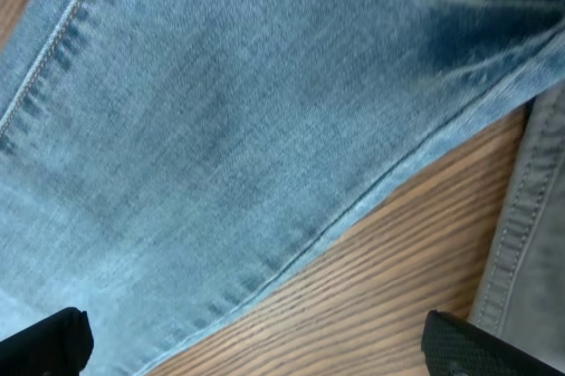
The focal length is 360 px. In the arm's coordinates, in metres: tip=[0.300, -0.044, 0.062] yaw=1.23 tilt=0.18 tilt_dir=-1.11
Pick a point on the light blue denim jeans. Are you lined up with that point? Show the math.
Light blue denim jeans: pixel (197, 126)
Going straight down, the gripper lands at: (279, 184)
Gap right in the image ≈ -0.035 m
Gap up in the image ≈ 0.025 m
Image right, in the arm's axes = (cos(yaw), sin(yaw)) = (cos(1.23), sin(1.23)) = (0.334, 0.942)
Image up, in the arm's axes = (-sin(yaw), cos(yaw)) = (-0.942, 0.334)
Move = gap right × image right + gap up × image up = -0.035 × (0.334, 0.942) + 0.025 × (-0.942, 0.334) = (-0.035, -0.025) m
Goal = tip + move = (0.300, -0.044) + (-0.035, -0.025) = (0.265, -0.069) m
Distance to move = √((-0.035)² + (-0.025)²) = 0.043 m
Lined up (within 0.02 m)? 0.043 ≥ 0.02, so no
